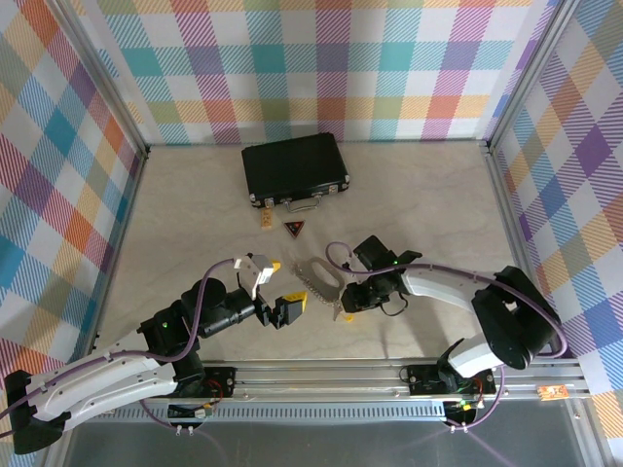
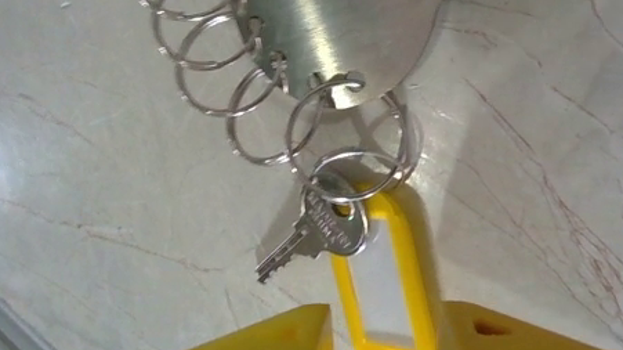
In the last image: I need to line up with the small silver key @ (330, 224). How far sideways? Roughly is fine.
11 mm to the left
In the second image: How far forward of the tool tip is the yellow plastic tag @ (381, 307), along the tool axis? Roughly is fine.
22 mm
